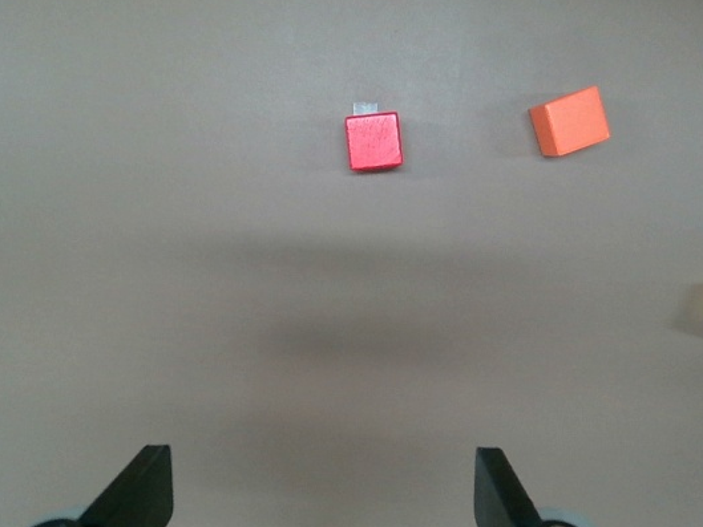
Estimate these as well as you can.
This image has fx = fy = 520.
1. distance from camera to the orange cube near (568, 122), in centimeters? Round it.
~47cm
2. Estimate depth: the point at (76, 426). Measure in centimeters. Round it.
~60cm
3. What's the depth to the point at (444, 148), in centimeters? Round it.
~52cm
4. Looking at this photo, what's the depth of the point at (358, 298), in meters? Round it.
~0.56m
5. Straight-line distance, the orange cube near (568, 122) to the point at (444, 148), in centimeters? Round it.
~12cm
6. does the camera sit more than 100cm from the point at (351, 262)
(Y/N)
N
